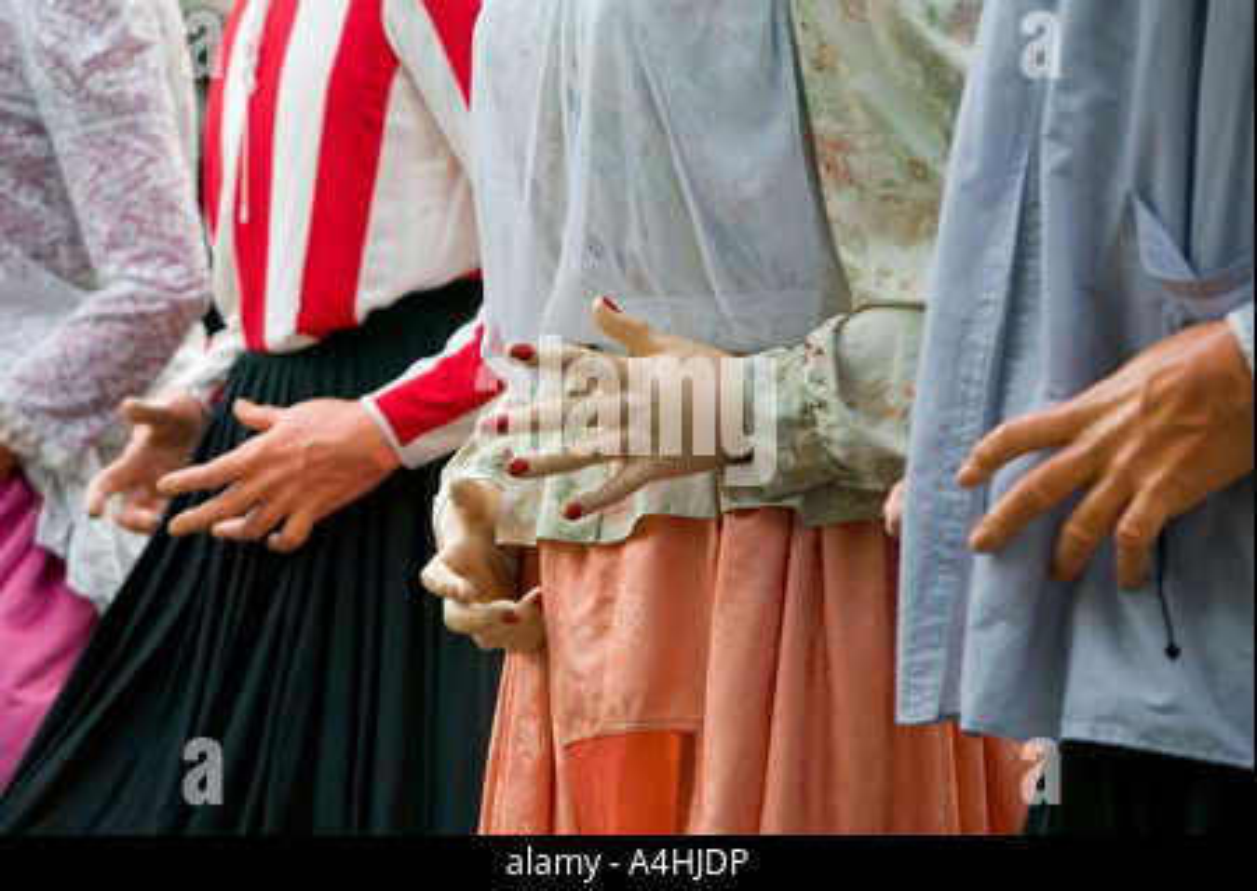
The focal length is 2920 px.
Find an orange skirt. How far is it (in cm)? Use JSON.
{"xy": [733, 696], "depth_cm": 319.5}
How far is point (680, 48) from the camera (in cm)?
333.0
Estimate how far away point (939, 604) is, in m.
2.886
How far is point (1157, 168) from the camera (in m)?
2.777
